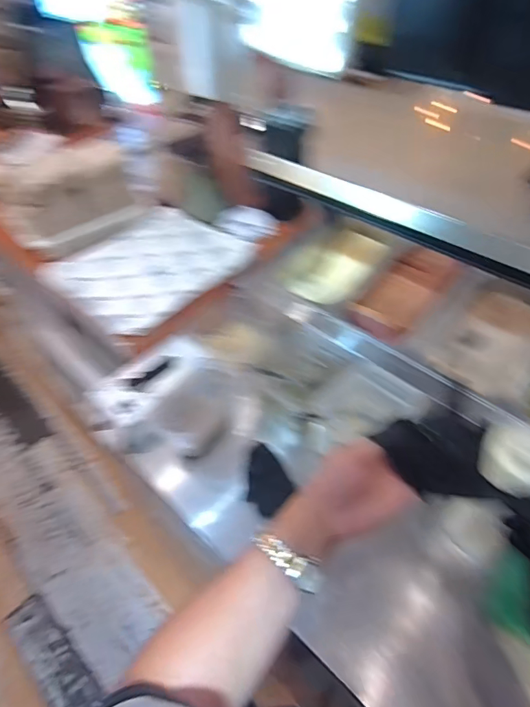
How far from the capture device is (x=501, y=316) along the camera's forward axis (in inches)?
36.39

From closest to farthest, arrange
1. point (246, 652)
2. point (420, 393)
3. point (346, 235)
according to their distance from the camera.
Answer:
point (246, 652) < point (420, 393) < point (346, 235)

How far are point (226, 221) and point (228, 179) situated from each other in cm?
12.4

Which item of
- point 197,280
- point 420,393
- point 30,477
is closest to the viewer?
point 420,393

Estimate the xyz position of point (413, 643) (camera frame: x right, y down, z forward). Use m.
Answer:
(0.200, 0.389, 0.617)

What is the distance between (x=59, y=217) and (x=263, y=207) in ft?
1.66

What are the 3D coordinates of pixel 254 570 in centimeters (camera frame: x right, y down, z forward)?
(-0.9, 19.1, 40.2)

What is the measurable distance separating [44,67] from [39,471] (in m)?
1.51

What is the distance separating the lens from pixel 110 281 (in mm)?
927

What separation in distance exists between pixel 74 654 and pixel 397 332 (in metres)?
1.30

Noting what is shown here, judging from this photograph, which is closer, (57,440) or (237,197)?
(237,197)

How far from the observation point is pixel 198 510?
2.432 feet

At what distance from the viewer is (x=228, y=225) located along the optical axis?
1071 millimetres

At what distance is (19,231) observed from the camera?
1023 millimetres

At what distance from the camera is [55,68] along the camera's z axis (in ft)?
5.12

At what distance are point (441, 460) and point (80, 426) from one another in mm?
1681

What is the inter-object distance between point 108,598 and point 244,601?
4.130ft

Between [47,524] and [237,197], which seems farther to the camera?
[47,524]

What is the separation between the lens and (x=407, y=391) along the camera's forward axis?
0.76 meters

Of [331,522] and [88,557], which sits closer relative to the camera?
[331,522]

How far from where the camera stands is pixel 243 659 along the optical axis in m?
0.38

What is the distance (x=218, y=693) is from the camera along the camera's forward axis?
363 mm

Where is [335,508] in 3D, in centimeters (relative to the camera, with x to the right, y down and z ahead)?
(6.5, 14.2, 41.4)
